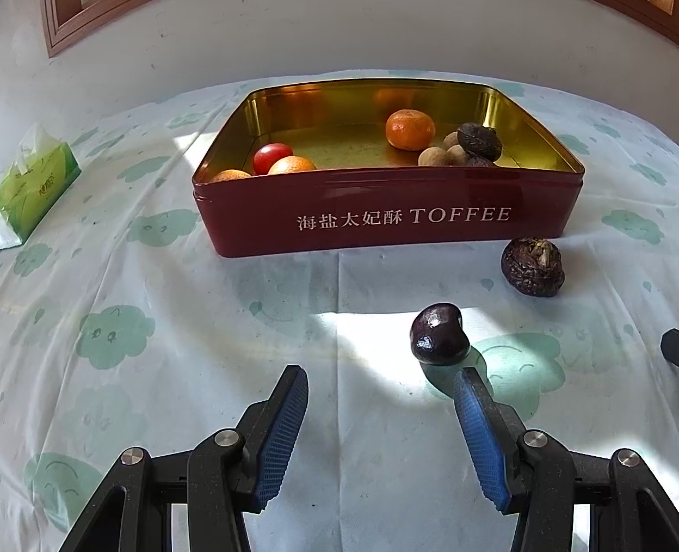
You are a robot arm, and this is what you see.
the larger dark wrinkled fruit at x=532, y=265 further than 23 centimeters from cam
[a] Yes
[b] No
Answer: b
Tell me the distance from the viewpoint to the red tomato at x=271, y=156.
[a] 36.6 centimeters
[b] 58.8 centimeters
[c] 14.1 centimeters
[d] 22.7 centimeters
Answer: d
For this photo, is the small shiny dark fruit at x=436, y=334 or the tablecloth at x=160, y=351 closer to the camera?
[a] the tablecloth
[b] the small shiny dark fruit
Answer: b
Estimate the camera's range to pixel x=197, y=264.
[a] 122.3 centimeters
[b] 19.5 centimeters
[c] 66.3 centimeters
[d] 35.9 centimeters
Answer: b
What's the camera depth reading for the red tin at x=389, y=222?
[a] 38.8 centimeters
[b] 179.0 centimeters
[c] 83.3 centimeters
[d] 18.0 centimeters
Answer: d
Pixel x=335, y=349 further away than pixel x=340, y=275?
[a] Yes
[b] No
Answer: b
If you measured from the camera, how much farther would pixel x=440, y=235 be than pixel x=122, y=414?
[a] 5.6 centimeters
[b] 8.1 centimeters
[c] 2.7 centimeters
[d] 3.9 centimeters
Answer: a
